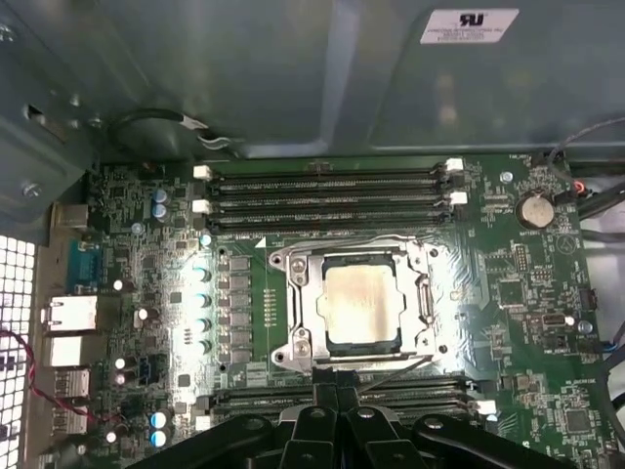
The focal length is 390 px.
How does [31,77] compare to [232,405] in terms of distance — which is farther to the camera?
[232,405]

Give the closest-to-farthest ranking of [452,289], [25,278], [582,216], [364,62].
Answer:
[364,62] < [25,278] < [452,289] < [582,216]

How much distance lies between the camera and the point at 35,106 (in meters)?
0.151

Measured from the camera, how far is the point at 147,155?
230 mm

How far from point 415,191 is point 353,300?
0.078m

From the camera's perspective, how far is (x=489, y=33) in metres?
0.142

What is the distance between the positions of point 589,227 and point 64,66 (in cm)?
31.1

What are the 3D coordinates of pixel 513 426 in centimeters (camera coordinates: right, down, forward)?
(11.5, 10.7, 21.9)

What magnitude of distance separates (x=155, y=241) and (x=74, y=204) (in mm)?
47

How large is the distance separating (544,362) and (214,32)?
24.4 centimetres

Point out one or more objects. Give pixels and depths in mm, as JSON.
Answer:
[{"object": "motherboard", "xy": [528, 292], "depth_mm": 234}, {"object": "cpu", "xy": [358, 307], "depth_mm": 220}]

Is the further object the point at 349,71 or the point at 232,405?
the point at 232,405

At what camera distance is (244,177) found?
238mm

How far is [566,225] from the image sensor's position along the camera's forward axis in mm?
243

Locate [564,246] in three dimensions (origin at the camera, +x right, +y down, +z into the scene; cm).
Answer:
(15.9, 0.5, 24.0)

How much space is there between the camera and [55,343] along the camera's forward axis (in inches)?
7.51

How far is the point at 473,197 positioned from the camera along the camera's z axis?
244mm

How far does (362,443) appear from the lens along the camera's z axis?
98 millimetres
